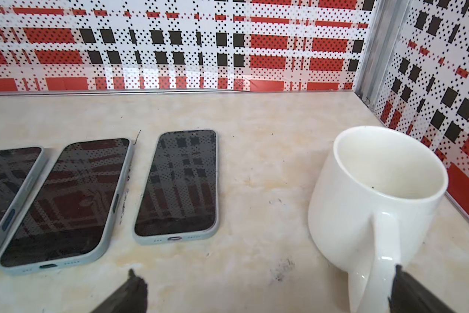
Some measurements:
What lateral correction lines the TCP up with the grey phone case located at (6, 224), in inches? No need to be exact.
9 inches left
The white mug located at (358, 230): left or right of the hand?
Right
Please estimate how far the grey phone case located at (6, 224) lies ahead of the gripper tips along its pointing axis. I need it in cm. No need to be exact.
Approximately 11 centimetres
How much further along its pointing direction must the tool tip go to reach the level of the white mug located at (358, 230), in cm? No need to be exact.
Approximately 7 centimetres
